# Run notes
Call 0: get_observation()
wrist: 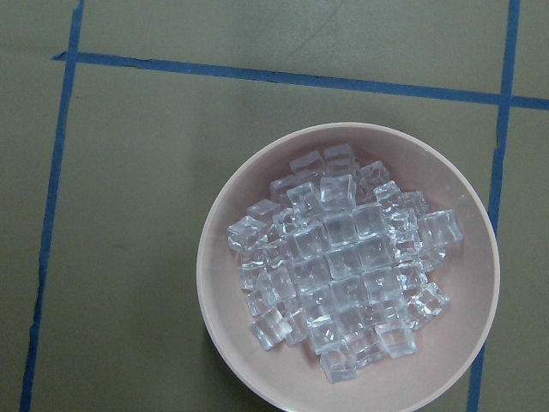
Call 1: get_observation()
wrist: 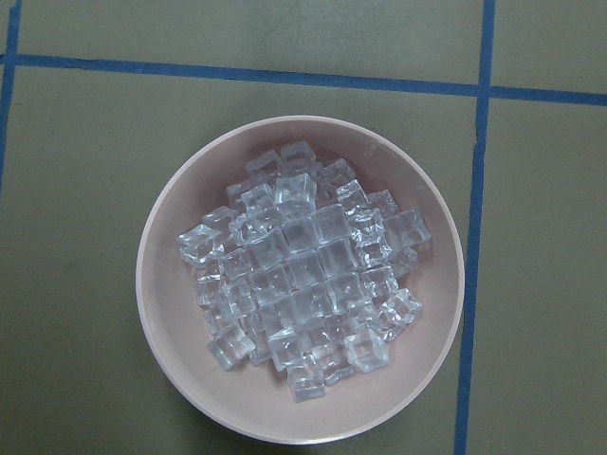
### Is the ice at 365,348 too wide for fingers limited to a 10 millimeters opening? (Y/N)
Y.

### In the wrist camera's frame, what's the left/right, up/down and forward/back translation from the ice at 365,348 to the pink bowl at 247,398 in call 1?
Left 83 millimeters / down 32 millimeters / back 10 millimeters.

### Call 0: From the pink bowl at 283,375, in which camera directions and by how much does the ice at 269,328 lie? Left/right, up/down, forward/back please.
Left 11 millimeters / up 31 millimeters / forward 15 millimeters.

